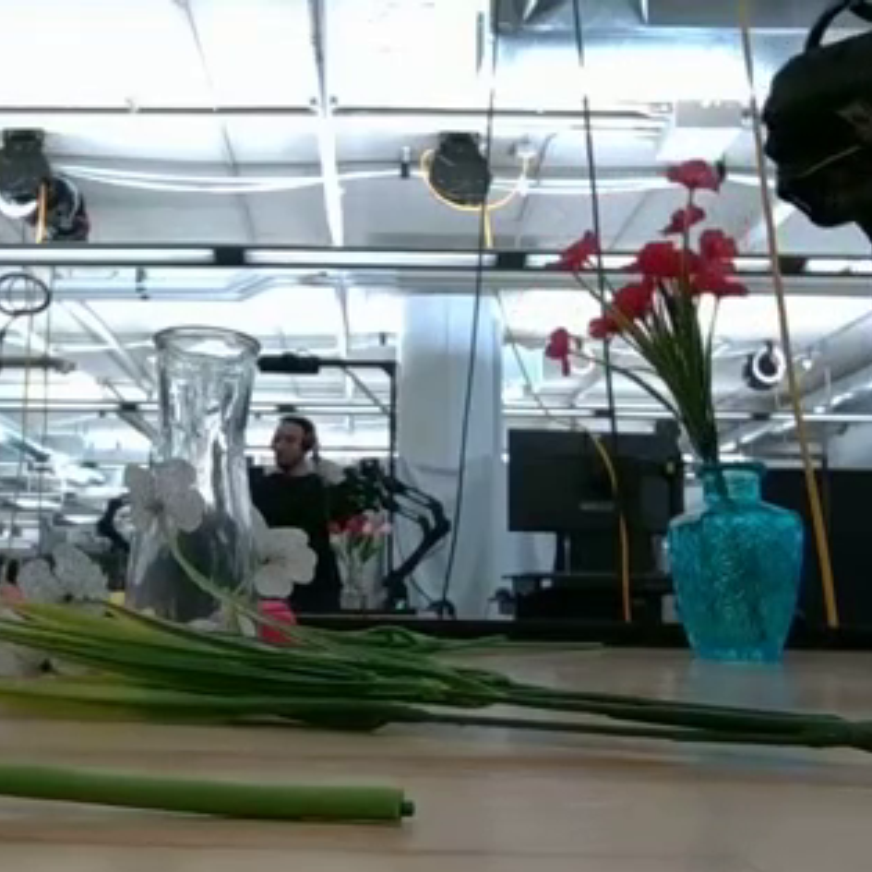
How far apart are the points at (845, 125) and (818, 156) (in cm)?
1.5
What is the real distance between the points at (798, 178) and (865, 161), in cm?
2.7
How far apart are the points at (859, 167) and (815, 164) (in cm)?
1.9
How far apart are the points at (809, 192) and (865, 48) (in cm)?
11.8
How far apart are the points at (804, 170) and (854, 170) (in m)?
0.021
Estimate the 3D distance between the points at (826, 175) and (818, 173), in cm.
0.4
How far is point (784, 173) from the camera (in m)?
0.413
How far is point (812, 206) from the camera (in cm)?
43.0
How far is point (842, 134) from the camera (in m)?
0.392
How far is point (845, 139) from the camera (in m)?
0.390
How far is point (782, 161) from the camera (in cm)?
41.7
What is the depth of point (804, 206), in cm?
43.0
